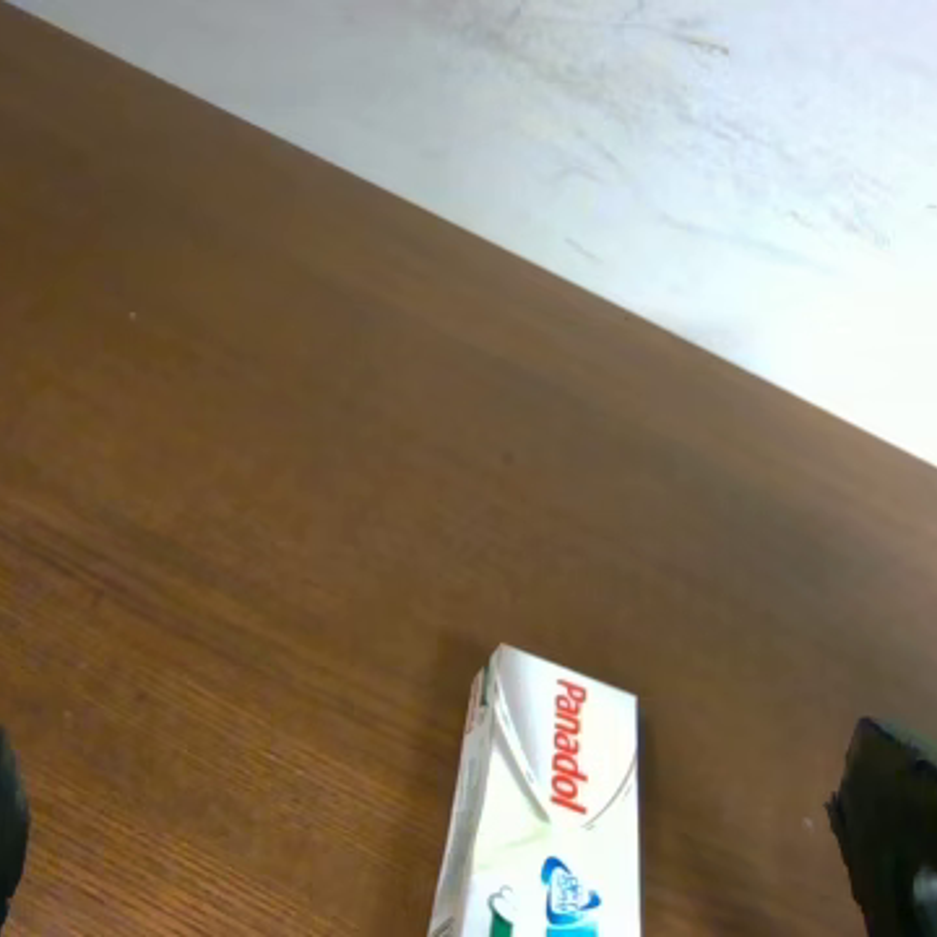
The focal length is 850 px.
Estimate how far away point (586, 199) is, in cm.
57.3
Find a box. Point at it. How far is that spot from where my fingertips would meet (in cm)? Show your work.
Where the fingertips would meet: at (431, 769), depth ≈ 9.5 cm
Box: at (537, 875), depth ≈ 22.3 cm
Forward = object depth − fingertip depth = 22.3 − 9.5 = 12.8 cm
Right of the fingertips ≈ 2.7 cm
Down from the fingertips ≈ 7.4 cm
Straight-line distance = √(forward² + right² + down²) = √(12.8² + 2.7² + 7.4²) = 15.0 cm
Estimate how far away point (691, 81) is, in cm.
51.7
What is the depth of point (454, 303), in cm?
51.6
